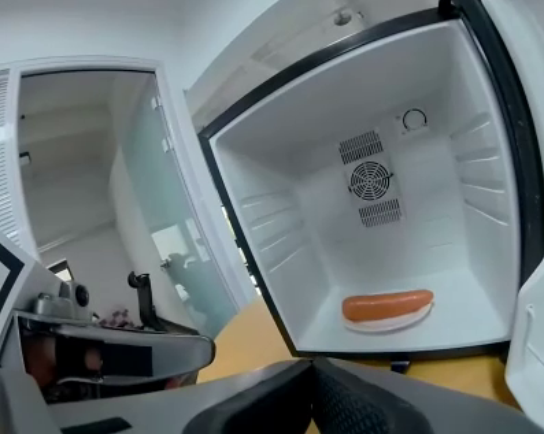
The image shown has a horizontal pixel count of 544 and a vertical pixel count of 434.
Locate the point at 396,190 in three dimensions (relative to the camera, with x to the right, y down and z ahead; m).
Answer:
(0.254, -0.063, 0.381)

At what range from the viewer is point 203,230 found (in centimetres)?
130.4

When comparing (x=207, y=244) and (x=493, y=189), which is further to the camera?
(x=207, y=244)

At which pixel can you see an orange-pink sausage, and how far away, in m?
(387,308), 0.303 m

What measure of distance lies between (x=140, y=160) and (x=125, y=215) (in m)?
0.78

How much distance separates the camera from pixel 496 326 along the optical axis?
159mm

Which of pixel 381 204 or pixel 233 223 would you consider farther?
pixel 381 204

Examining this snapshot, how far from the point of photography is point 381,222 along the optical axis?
0.41 m

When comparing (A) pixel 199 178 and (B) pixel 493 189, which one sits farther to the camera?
(A) pixel 199 178

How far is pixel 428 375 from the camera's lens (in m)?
0.20

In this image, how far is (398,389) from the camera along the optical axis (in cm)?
5.1

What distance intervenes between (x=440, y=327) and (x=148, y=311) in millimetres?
2235

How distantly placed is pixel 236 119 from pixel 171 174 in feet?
4.11

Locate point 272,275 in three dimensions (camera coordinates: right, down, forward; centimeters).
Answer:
(-0.2, 10.4, 36.0)

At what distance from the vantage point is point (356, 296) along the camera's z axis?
353 millimetres

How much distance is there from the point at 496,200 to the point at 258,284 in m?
0.39

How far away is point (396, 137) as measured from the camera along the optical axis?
361 mm

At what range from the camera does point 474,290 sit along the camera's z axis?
0.25m
